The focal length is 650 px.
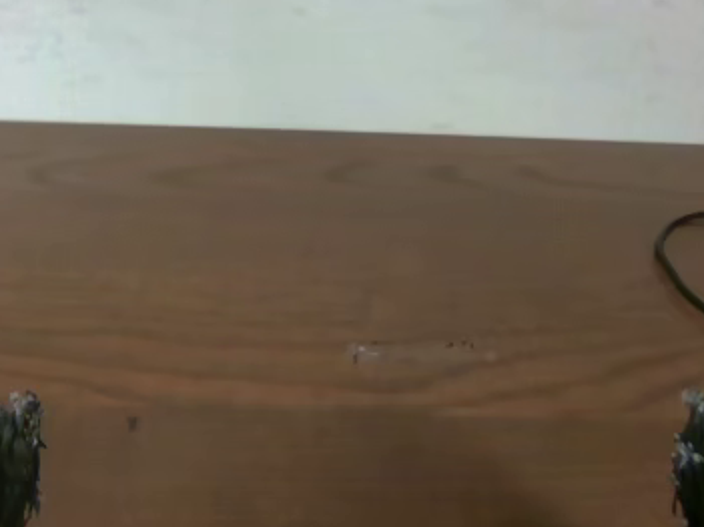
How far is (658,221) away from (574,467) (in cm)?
26.2

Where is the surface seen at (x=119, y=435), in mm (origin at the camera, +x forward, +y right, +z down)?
(304, -108, 80)

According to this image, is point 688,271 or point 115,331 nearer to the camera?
point 115,331

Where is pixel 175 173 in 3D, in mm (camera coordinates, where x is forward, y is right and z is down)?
(523, -143, -74)

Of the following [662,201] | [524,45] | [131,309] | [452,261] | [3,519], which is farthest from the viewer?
[524,45]

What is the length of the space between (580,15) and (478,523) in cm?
45.1

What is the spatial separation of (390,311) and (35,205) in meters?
0.277

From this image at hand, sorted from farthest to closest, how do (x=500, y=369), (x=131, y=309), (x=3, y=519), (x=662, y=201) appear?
(x=662, y=201) > (x=131, y=309) > (x=500, y=369) > (x=3, y=519)

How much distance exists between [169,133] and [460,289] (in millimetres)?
323

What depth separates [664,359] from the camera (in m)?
0.365

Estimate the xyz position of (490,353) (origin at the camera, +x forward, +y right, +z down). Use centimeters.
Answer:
(36.2, 7.6, 4.9)

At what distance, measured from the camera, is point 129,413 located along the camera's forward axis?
314 millimetres

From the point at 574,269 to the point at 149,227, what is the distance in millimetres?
291

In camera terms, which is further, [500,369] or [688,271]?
[688,271]

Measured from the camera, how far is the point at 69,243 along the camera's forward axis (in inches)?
17.01

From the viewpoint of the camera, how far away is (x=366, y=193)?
1.667 ft

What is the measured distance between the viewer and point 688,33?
56.3 cm

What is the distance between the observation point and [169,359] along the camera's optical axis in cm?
34.7

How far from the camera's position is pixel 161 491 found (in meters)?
0.280

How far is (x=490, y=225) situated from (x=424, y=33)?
198 mm

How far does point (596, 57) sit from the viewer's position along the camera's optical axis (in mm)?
575

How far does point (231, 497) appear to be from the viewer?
280 millimetres

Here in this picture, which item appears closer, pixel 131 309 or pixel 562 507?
pixel 562 507
